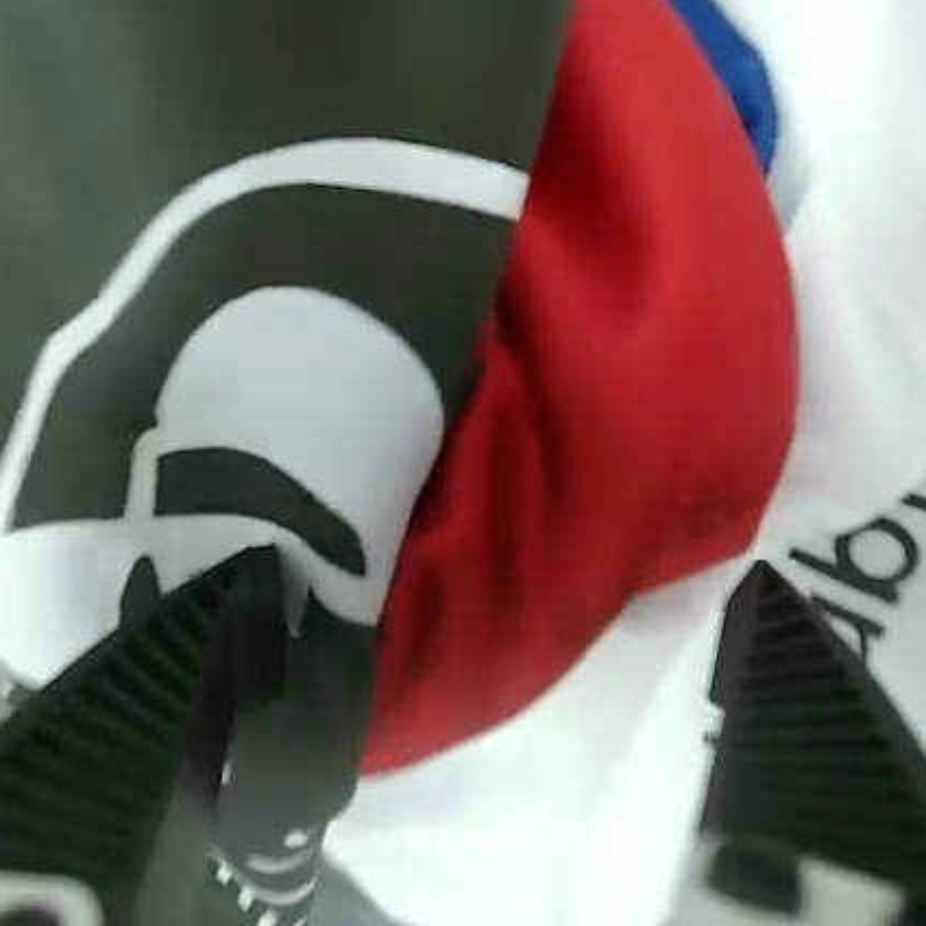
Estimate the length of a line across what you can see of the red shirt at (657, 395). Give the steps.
Physical span ≈ 5.0 cm
Opposite edges: (483, 343), (790, 436)
Span in pixels = √((790 - 483)² + (436 - 343)²) = 321 px
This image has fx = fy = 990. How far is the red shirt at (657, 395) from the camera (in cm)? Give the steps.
Depth = focal length · physical span / span in pixels = 990 · 5.0 / 321 = 15.4 cm
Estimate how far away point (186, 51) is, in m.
0.160
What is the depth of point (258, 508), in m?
0.155
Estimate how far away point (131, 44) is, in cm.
16.4
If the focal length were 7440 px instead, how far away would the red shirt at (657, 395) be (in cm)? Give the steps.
Depth = focal length · physical span / span in pixels = 7440 · 5.0 / 321 = 115.9 cm
